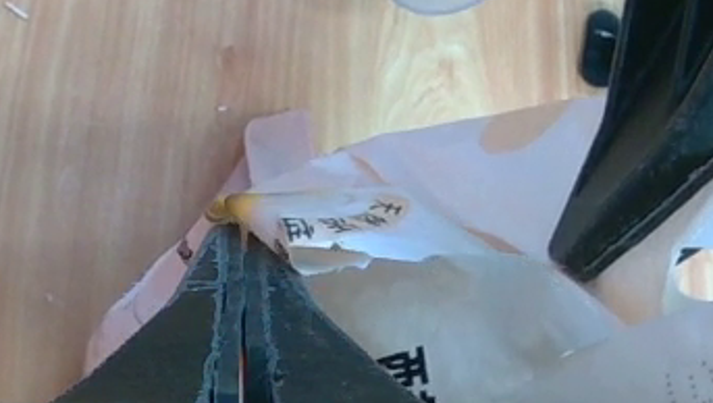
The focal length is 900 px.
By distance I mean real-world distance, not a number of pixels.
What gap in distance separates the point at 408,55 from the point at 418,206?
20.1 centimetres

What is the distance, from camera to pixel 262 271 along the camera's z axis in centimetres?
12.9

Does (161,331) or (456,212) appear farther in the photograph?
(456,212)

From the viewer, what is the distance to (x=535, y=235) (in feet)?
0.57

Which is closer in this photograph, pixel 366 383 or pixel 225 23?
pixel 366 383

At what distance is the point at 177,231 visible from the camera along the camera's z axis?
0.32m

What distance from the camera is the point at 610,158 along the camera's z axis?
16.5 centimetres

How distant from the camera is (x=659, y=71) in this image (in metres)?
0.17

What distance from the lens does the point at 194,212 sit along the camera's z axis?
1.051 feet

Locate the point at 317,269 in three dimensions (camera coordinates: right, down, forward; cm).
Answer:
(-0.7, 1.0, 14.0)

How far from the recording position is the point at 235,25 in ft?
1.11

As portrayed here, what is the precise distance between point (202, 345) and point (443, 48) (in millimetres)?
287

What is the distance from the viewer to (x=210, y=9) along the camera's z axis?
0.34m

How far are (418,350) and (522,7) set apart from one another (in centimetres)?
26.7

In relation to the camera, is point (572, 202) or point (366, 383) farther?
point (572, 202)

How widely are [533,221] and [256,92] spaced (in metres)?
0.18

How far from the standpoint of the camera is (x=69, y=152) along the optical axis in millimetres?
308

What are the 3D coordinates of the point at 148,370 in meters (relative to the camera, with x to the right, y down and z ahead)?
(-0.021, 0.017, 0.090)

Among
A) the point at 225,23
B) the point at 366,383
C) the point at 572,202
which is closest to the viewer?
the point at 366,383

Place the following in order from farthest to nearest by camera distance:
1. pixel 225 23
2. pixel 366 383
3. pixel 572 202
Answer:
pixel 225 23 → pixel 572 202 → pixel 366 383

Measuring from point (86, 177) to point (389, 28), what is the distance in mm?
135

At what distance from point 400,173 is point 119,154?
16.2 centimetres

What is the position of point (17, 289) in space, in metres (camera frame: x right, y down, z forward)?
(-0.115, 0.030, 0.294)
